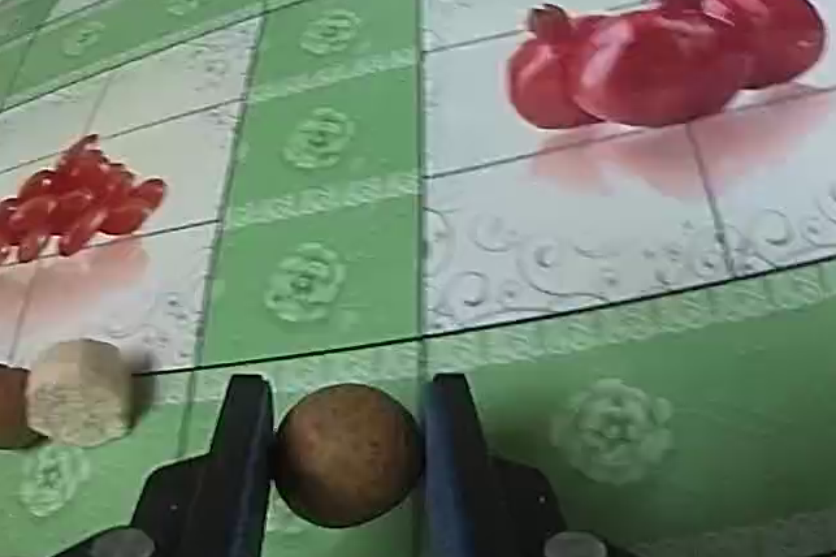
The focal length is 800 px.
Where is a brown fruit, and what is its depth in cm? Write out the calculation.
Location: (346, 444)
Endpoints: (348, 384), (348, 526)
Span in the image = 526 − 384 = 142 px
Actual span ≈ 2.2 cm
Distance from the camera = focal length × actual span / span in the image = 800 × 2.2 / 142 = 12.4 cm
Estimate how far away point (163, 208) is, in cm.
23.3
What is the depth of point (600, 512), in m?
0.13
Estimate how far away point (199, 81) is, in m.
0.27
